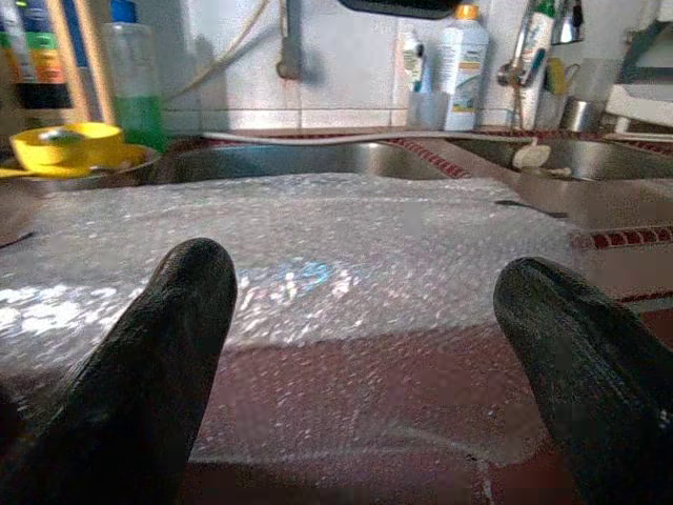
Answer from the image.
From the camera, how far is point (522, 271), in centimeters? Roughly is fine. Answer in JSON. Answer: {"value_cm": 10}
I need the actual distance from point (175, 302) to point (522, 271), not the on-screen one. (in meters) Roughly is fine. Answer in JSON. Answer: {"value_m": 0.07}
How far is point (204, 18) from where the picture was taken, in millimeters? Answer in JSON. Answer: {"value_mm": 719}
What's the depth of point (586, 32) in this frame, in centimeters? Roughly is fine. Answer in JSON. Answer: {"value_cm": 88}
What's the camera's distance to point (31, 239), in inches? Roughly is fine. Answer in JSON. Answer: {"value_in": 13}
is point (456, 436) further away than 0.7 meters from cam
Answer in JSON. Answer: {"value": false}
